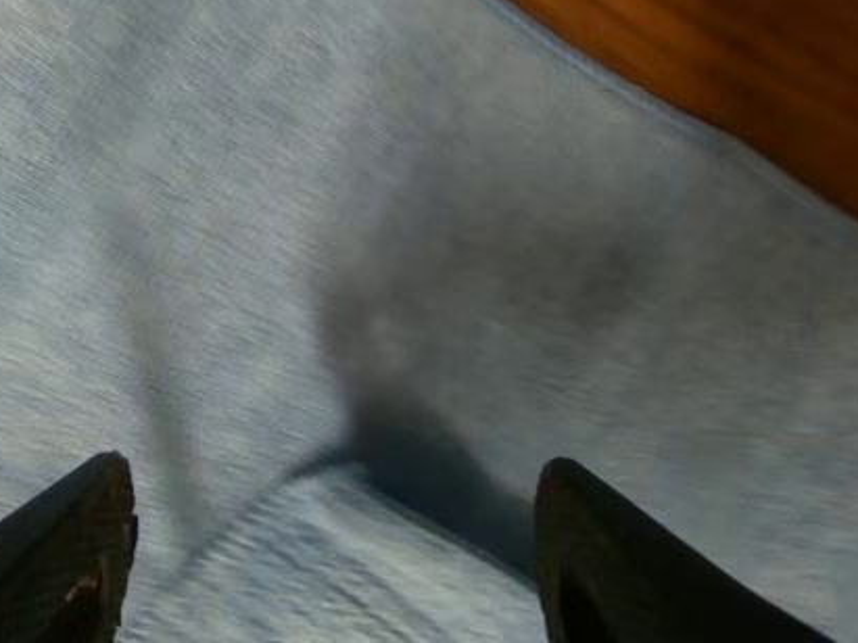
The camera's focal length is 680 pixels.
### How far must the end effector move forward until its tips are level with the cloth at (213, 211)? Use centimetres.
6.7 cm

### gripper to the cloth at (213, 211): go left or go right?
left

